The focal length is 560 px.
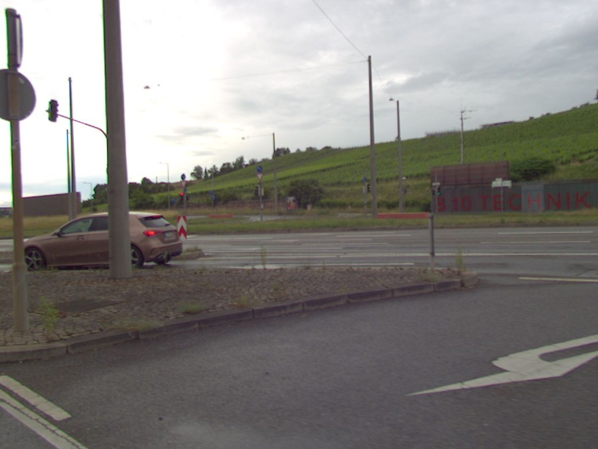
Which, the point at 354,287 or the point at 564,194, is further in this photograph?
the point at 564,194

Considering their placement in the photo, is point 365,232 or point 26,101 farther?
point 365,232

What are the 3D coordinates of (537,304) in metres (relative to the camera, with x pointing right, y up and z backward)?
(3.24, -1.05, -7.72)

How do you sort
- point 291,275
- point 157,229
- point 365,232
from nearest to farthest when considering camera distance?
point 291,275 → point 157,229 → point 365,232

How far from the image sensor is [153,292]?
8.69 m

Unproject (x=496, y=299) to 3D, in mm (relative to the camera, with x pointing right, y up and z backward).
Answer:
(2869, -1056, -8233)

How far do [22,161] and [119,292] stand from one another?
297 centimetres

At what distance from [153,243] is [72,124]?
1355 inches

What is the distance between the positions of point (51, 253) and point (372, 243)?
9.82m

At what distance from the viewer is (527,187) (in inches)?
2188

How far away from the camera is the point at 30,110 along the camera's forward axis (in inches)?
258

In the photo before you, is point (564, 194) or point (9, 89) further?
point (564, 194)

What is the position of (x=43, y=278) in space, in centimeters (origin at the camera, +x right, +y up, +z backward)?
(-502, -103, -1100)

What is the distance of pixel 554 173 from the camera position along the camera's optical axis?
61185 mm

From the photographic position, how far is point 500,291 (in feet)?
28.9

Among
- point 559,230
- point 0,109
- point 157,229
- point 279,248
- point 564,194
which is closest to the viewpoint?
point 0,109

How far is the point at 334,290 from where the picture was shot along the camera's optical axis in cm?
857

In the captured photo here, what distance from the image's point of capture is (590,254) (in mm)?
12673

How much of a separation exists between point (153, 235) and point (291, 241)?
8417mm

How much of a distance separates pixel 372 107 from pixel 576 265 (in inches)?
1232

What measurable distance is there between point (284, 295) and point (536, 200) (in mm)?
52368

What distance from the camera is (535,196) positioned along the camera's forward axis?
54.9m

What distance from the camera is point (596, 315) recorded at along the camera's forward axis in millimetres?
6820
